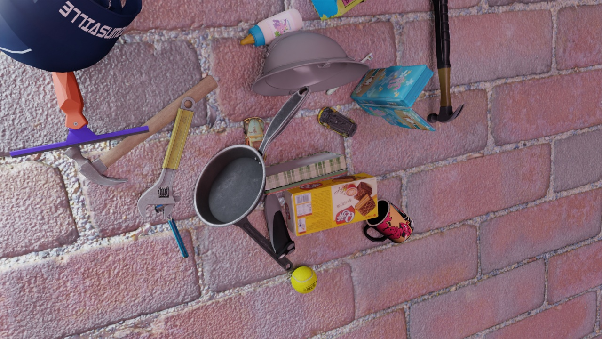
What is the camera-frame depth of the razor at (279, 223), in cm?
103.6
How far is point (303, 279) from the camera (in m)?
1.052
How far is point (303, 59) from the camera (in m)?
0.880
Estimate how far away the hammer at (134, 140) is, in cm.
90.3
